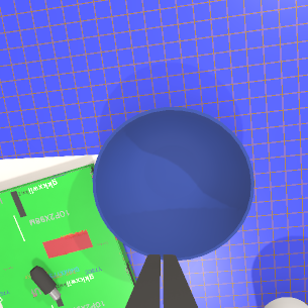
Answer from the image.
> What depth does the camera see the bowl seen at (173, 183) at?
14.0 inches.
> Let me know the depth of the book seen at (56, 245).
Around 14.5 inches.
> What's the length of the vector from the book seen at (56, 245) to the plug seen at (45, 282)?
Looks like 1.7 inches.
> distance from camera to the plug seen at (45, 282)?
14.4 inches from the camera.
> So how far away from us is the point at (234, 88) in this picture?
That's 13.1 inches.
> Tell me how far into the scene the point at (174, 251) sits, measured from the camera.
12.9 inches or so.
